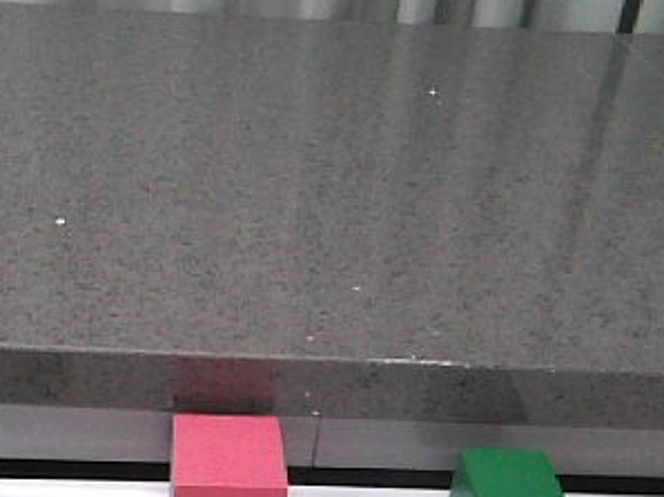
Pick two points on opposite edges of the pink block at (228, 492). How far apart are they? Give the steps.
Real size ≈ 5.9 cm
Edges: (172, 492), (286, 492)
Size in the image = 286 - 172 = 114 px
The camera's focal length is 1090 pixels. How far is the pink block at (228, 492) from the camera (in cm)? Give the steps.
Depth = focal length × real size / size in the image = 1090 × 5.9 / 114 = 56.4 cm
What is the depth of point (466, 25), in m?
1.162
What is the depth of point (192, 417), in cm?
60.8
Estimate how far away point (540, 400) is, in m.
0.620
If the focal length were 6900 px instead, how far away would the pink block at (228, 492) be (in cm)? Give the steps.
Depth = focal length × real size / size in the image = 6900 × 5.9 / 114 = 357.1 cm
